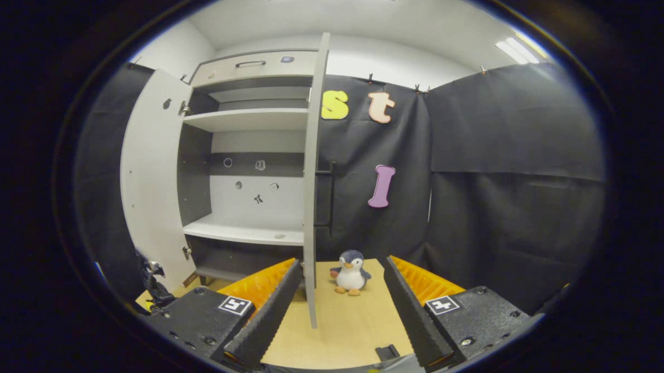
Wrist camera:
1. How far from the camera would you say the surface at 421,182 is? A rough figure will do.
42 inches
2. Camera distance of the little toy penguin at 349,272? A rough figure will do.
27 inches
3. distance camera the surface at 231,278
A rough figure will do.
21 inches
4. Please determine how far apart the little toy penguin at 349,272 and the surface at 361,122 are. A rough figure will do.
38 inches
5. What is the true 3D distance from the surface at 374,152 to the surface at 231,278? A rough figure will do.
43 inches
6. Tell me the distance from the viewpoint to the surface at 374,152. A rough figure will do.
42 inches
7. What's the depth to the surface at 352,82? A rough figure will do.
40 inches
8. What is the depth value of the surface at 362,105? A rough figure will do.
41 inches
